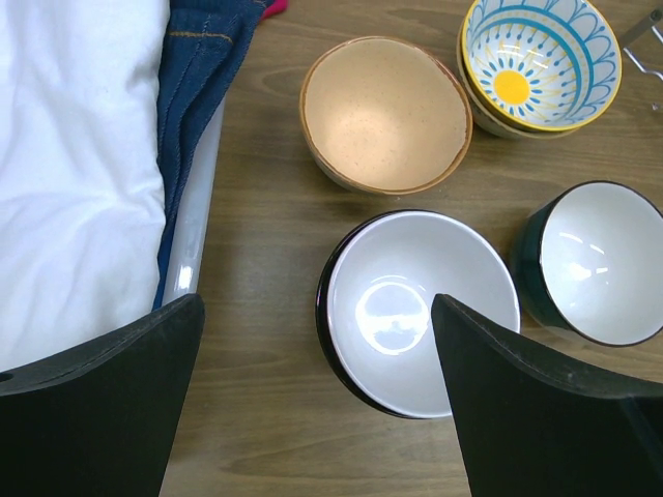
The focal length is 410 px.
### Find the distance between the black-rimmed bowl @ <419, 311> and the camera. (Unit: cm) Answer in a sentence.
Looking through the camera, the black-rimmed bowl @ <419, 311> is about 28.5 centimeters away.

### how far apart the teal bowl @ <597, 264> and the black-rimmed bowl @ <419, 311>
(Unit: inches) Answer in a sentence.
Going straight from the teal bowl @ <597, 264> to the black-rimmed bowl @ <419, 311> covers 5.9 inches.

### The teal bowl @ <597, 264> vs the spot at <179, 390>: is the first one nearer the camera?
no

